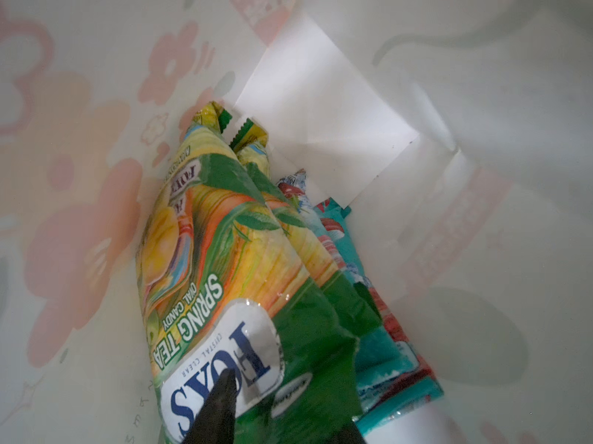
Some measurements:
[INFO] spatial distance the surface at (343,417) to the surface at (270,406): 3 cm.
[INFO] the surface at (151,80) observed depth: 10 cm.
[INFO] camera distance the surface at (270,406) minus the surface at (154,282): -4 cm.
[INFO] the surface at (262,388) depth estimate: 9 cm.
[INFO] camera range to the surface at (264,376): 9 cm.
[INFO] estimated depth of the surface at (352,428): 6 cm.
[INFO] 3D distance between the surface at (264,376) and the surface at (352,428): 4 cm.
